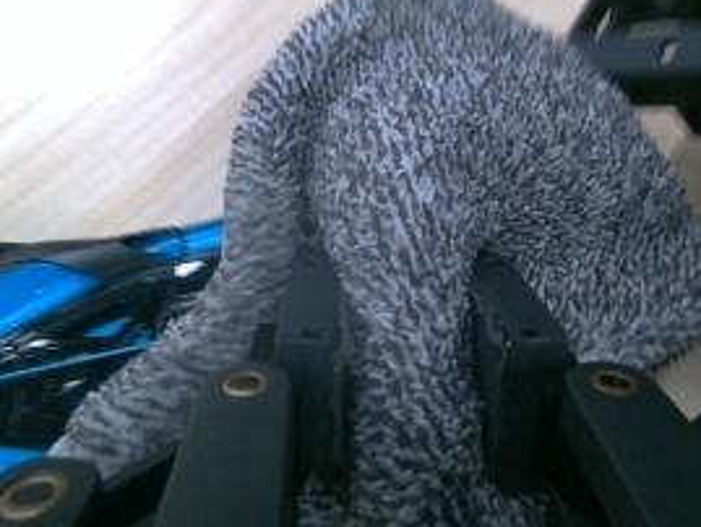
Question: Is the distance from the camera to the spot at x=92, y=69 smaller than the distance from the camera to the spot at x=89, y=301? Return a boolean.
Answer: false

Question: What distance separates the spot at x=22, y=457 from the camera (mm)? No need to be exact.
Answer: 114

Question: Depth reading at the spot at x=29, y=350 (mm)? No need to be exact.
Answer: 120

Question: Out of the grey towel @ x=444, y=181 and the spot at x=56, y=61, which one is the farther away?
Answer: spot at x=56, y=61

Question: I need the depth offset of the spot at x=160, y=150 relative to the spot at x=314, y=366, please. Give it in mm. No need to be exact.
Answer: 97

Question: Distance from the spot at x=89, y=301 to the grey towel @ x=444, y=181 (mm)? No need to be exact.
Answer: 85

